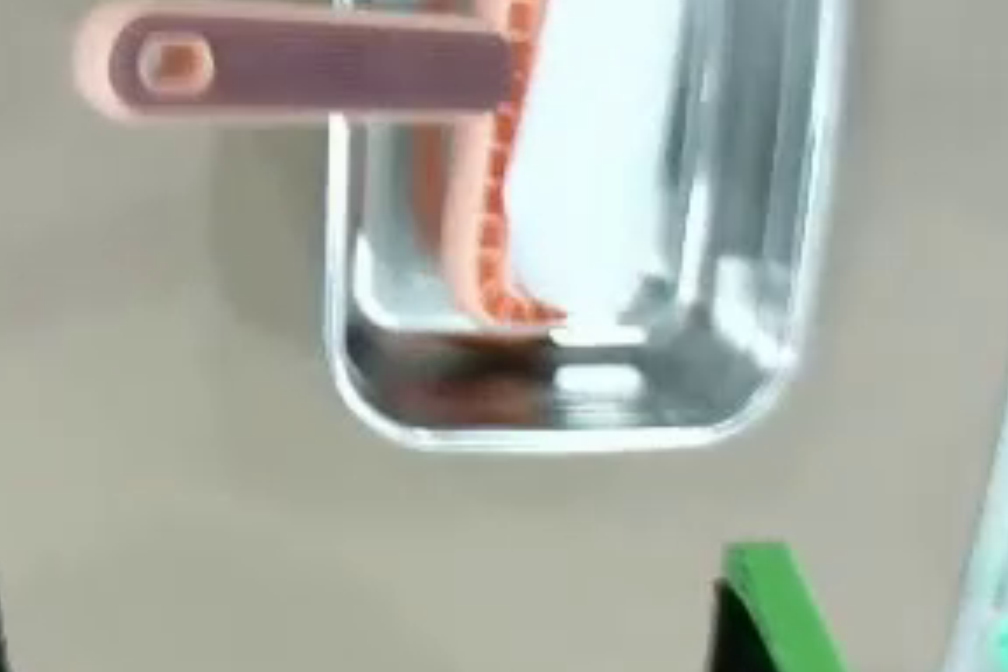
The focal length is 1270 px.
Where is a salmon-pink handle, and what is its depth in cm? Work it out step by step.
Location: (159, 57)
Endpoints: (294, 8), (294, 120)
Apparent span = 120 - 8 = 112 px
Real span: about 2.3 cm
Distance = focal length * real span / apparent span = 1270 * 2.3 / 112 = 26.1 cm
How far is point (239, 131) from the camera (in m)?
0.351
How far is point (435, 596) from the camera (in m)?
0.392
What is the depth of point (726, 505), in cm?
39.7
